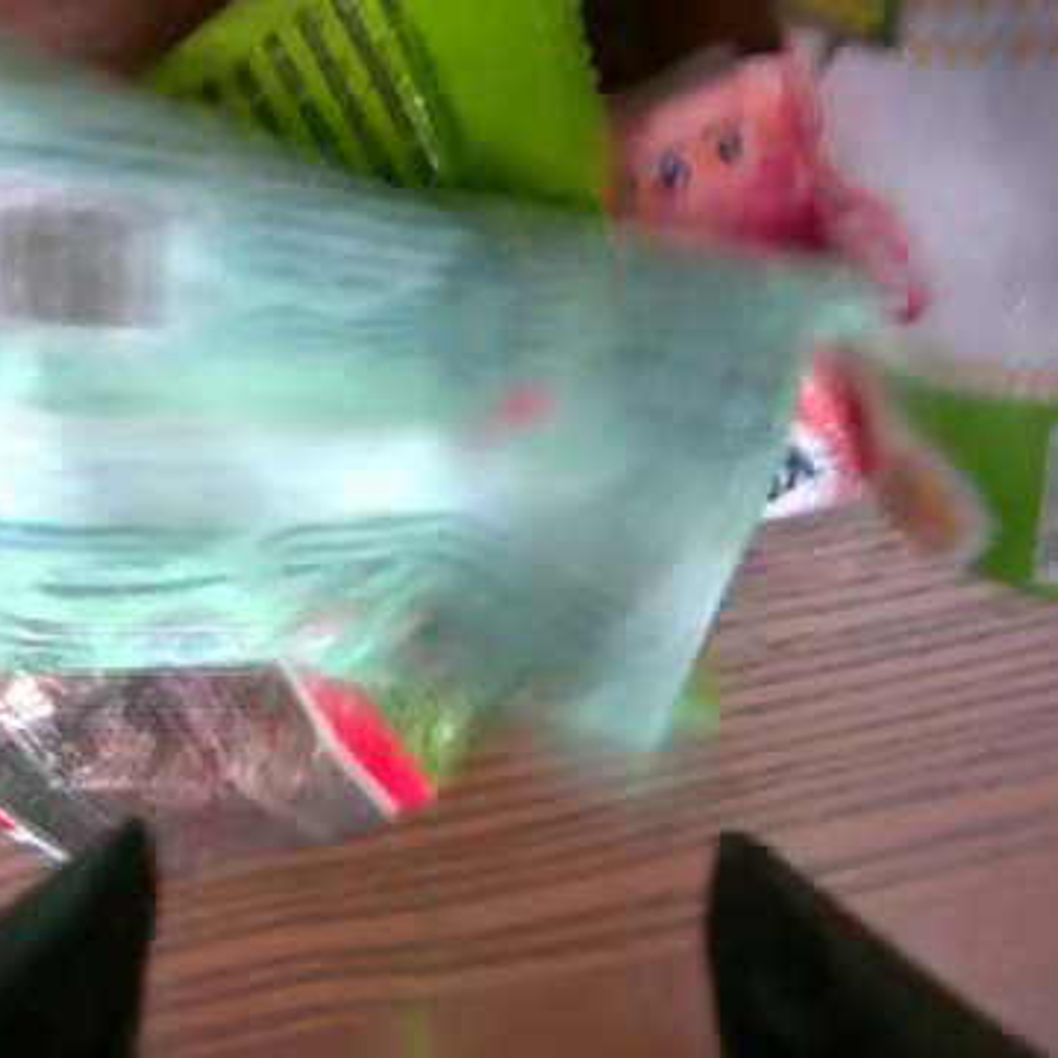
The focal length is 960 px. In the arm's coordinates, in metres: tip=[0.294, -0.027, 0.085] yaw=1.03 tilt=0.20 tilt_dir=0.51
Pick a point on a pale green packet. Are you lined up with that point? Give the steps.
Pale green packet: pixel (354, 442)
Where the gripper would land: (378, 636)
Gap right in the image ≈ -0.002 m
Gap up in the image ≈ 0.028 m
Image right, in the arm's axes = (cos(yaw), sin(yaw)) = (cos(1.03), sin(1.03)) = (0.515, 0.857)
Image up, in the arm's axes = (-sin(yaw), cos(yaw)) = (-0.857, 0.515)
Move = gap right * image right + gap up * image up = -0.002 * (0.515, 0.857) + 0.028 * (-0.857, 0.515) = (-0.025, 0.013) m
New position = tip + move = (0.294, -0.027) + (-0.025, 0.013) = (0.269, -0.014) m
Distance to move = sqrt((-0.025)^2 + 0.013^2) = 0.028 m
Lined up (within 0.02 m)? 0.028 >= 0.02, so no
